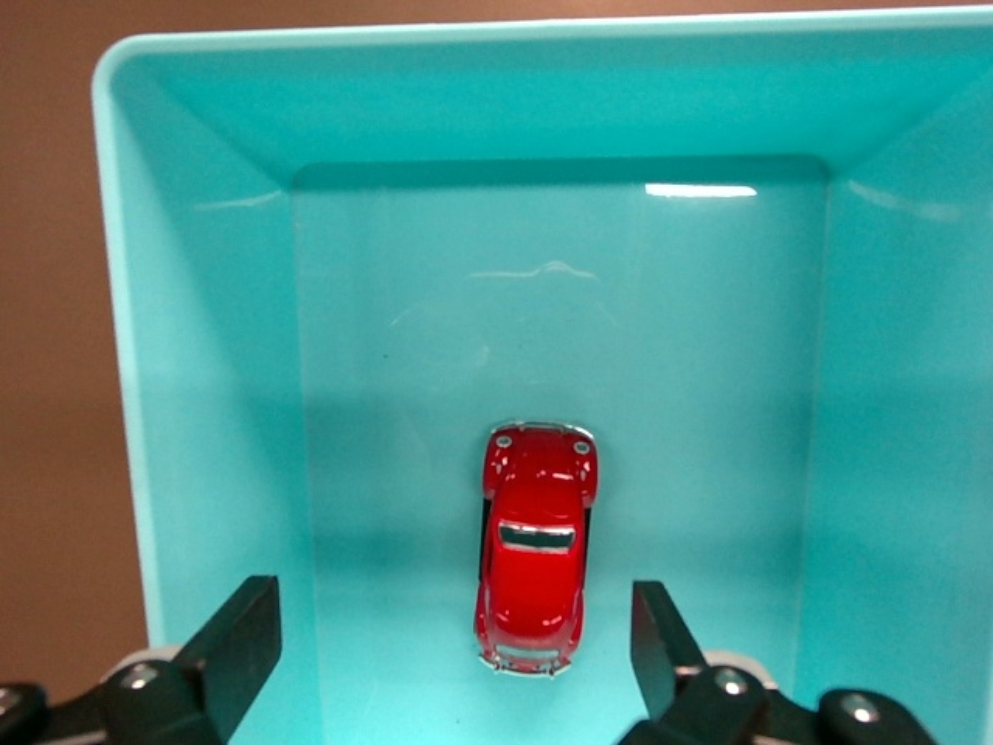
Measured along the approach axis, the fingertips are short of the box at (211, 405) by 5.3 cm.
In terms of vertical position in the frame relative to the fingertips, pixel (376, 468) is further up.
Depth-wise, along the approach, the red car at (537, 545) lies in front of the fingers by 6.0 cm.
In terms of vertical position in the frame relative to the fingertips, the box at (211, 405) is further up.
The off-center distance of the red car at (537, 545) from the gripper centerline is 2.5 cm right.
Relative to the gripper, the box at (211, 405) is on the left.
